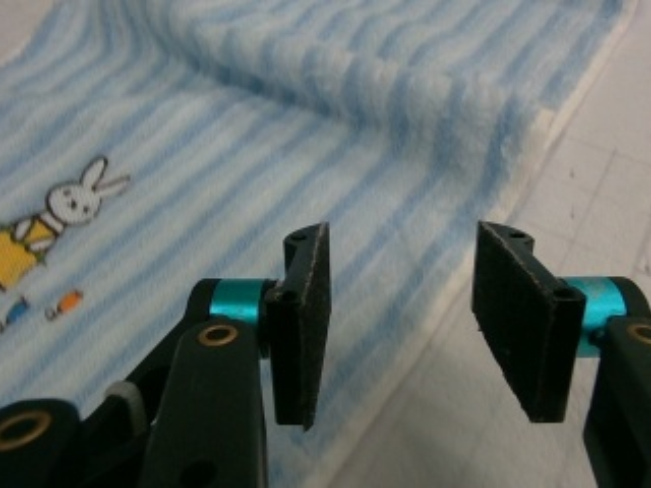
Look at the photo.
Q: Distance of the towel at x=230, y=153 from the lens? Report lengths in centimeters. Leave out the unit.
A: 17.6
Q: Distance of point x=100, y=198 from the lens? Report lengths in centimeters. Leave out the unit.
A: 17.1
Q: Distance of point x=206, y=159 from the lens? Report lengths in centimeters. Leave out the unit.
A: 17.5
